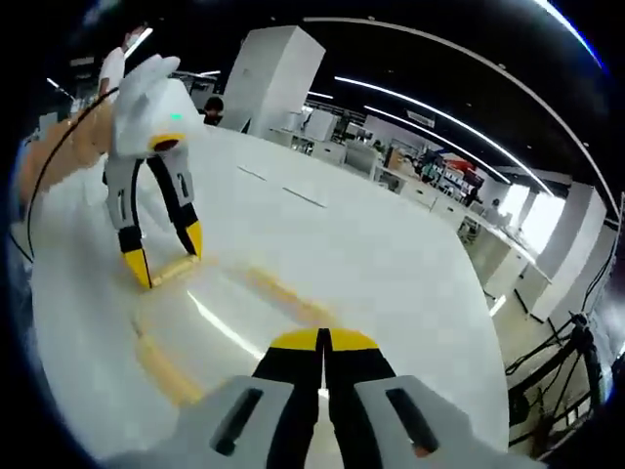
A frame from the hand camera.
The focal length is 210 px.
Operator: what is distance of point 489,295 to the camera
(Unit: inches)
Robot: About 82.1 inches.
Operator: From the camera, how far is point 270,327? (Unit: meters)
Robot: About 0.175 meters.
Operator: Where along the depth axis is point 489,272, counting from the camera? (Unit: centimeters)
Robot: About 209.2 centimeters.
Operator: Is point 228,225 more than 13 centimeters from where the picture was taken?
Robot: Yes.
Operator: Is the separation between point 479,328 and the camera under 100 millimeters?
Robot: No.
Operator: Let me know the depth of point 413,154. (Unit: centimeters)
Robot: About 455.3 centimeters.
